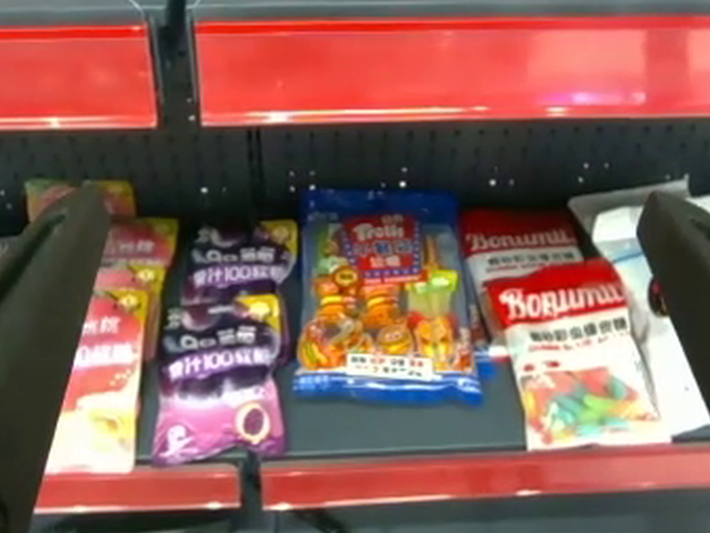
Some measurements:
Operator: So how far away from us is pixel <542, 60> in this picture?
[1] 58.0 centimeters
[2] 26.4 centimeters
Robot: [2]
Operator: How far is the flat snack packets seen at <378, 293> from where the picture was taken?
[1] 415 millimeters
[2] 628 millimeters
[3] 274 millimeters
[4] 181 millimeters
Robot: [2]
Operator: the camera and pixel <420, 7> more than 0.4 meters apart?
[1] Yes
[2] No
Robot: [2]
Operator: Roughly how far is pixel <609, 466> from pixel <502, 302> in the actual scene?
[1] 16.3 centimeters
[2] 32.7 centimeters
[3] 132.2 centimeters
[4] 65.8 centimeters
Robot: [1]
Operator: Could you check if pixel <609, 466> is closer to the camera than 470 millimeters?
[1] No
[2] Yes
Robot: [1]
